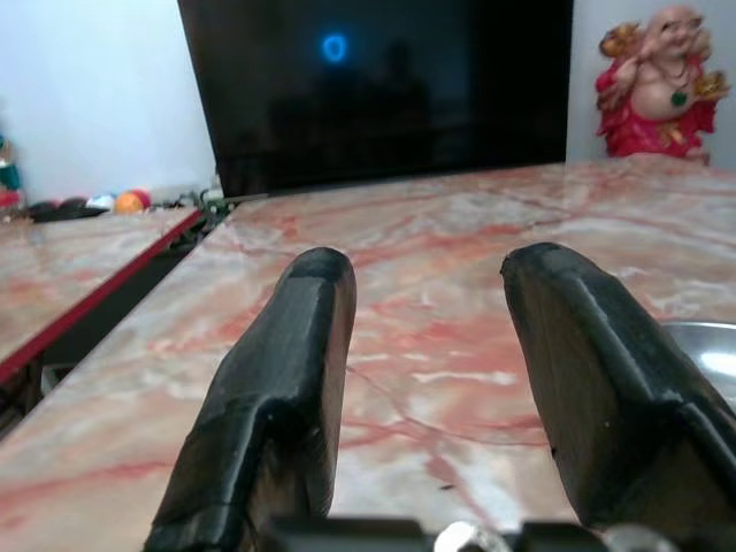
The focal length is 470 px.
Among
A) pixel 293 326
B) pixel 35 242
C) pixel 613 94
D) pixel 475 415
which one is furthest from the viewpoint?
pixel 613 94

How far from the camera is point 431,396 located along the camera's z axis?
330mm

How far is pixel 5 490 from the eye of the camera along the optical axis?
29.8cm

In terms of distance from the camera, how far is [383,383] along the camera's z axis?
1.148 feet

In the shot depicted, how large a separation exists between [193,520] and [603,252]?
54.8 centimetres

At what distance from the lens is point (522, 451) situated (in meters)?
0.274

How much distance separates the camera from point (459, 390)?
33.3cm

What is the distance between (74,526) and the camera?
26.5 cm

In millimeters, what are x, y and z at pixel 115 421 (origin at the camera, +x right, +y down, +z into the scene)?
(-192, 113, 347)

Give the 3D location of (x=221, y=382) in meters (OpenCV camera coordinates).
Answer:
(-0.020, 0.015, 0.062)

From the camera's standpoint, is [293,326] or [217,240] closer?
[293,326]

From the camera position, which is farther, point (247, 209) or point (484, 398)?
point (247, 209)

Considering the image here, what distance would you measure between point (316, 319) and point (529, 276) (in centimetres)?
4.3

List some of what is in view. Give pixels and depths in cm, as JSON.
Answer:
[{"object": "red figurine", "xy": [660, 82], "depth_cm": 120.7}]

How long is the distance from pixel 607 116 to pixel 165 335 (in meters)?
1.298

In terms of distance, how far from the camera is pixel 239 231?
77.6 cm

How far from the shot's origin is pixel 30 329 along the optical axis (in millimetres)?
530

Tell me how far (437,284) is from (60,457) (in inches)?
13.99
